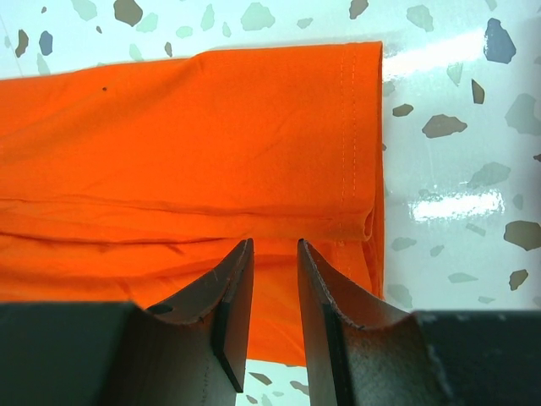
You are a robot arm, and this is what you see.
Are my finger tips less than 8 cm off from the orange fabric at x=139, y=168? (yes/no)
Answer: no
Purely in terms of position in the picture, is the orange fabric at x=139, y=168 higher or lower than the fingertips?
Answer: higher
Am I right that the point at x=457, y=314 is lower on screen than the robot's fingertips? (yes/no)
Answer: yes
